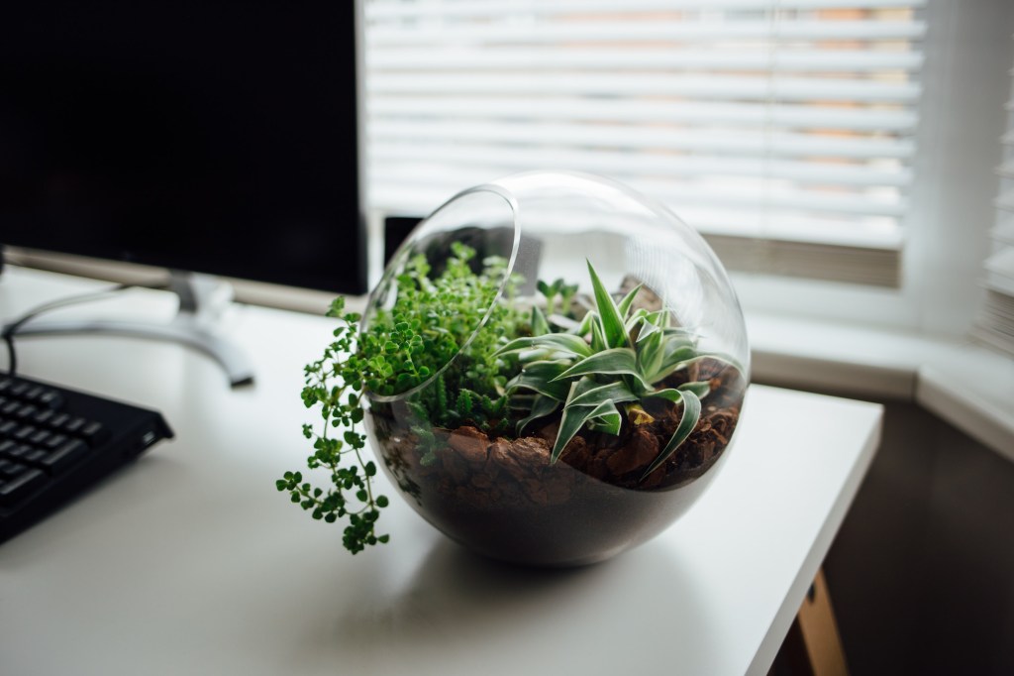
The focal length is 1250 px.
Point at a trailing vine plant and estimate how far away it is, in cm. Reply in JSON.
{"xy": [400, 371], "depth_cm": 74.4}
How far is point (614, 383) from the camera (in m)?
0.72
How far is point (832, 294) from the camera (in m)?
1.34
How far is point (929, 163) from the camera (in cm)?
125.0
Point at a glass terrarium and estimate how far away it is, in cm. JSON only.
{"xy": [555, 370], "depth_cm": 72.6}
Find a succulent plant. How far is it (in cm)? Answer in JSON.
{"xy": [606, 371], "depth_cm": 71.9}
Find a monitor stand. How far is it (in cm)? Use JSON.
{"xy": [179, 329], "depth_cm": 123.2}
